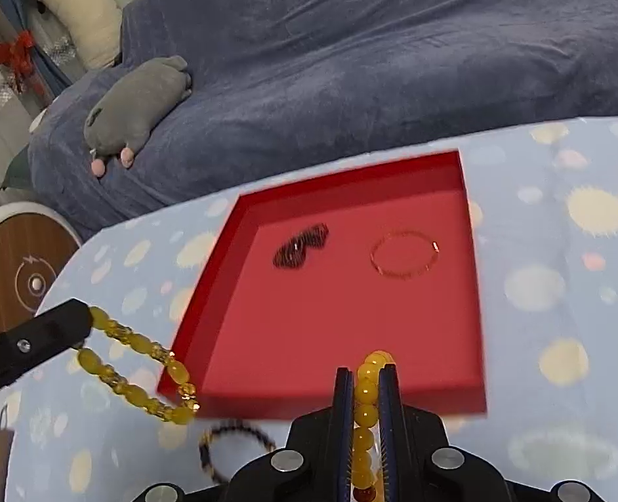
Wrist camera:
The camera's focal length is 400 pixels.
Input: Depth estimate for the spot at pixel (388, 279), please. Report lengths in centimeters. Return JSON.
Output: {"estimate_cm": 34.0}
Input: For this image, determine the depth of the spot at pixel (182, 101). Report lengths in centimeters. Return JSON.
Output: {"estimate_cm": 130.2}
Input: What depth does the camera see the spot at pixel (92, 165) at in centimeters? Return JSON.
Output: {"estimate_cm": 114.4}
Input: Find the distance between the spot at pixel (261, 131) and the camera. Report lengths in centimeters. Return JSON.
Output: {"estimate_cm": 94.5}
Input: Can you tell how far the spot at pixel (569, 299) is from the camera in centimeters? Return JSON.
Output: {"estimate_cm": 25.1}
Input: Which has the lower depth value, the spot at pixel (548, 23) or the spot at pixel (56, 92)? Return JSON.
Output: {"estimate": "spot at pixel (548, 23)"}
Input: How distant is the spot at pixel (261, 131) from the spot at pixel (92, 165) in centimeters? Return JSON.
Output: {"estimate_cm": 60.6}
